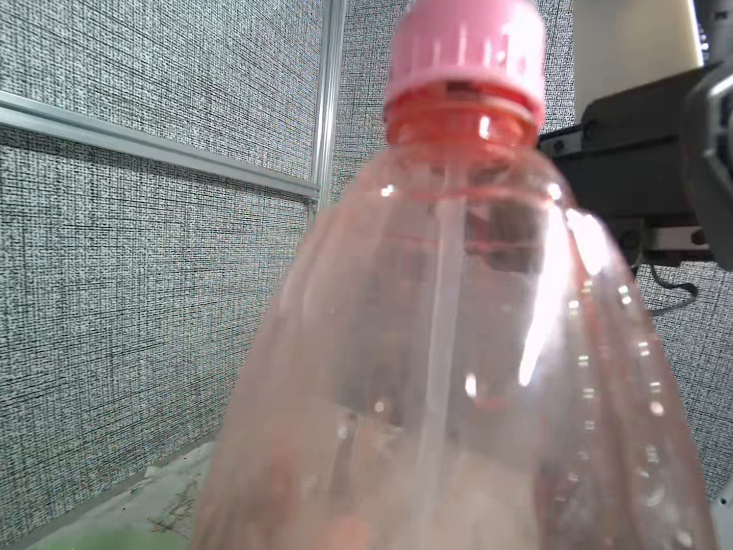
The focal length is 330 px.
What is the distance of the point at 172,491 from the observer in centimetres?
49.8

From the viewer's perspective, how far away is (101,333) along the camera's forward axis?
488 mm

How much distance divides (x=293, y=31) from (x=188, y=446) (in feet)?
2.493

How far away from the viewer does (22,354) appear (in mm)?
424

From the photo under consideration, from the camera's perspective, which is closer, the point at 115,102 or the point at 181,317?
the point at 115,102

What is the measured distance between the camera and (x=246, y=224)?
0.670 metres

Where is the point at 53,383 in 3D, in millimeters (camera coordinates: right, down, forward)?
(-384, 127, 451)

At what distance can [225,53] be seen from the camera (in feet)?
1.888

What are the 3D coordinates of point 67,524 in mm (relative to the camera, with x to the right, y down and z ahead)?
(-366, 289, 442)

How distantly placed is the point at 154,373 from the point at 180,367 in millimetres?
42

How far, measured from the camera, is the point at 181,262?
569 mm

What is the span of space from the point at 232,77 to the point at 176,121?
13.2 cm

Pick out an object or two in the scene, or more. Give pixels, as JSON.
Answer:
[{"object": "dip tube", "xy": [440, 319]}]

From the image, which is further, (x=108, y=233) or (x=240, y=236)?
(x=240, y=236)

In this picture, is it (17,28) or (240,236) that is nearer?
(17,28)

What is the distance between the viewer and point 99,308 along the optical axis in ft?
1.578

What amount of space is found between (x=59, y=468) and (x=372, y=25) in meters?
0.903

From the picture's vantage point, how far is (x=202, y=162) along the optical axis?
0.557m
